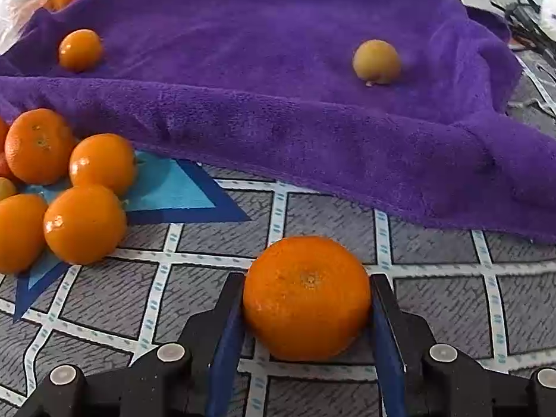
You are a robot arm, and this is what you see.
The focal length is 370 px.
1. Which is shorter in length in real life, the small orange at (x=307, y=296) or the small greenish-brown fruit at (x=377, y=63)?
The small greenish-brown fruit
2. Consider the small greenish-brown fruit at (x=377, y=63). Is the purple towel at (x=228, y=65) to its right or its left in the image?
Left
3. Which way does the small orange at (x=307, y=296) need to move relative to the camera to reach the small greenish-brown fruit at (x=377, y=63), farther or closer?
Farther
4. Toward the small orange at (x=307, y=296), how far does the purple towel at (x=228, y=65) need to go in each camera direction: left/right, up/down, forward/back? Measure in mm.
Right 50 millimeters / down 108 millimeters / back 123 millimeters
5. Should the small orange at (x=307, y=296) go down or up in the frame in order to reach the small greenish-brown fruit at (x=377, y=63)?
Up
